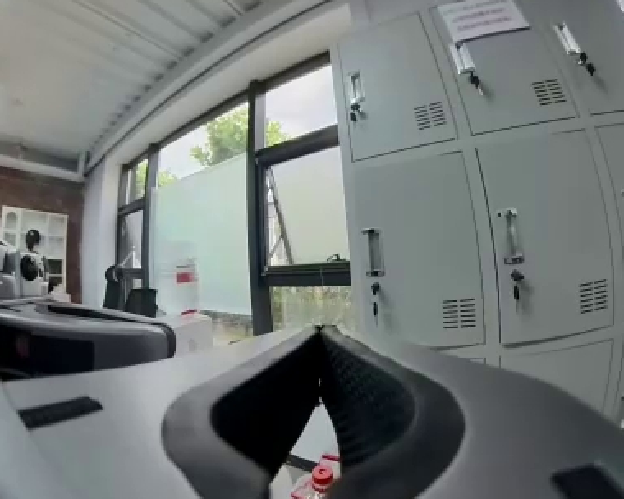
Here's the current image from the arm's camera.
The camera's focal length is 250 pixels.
1. please estimate depth for point (204, 183)
Use centimeters. Leave out the unit.
198.8
2. please estimate depth for point (373, 263)
Use centimeters. Leave out the unit.
54.4
3. please estimate depth for point (521, 141)
Use centimeters. Leave out the unit.
38.7
4. please estimate depth for point (260, 117)
Use centimeters. Leave out the unit.
164.3
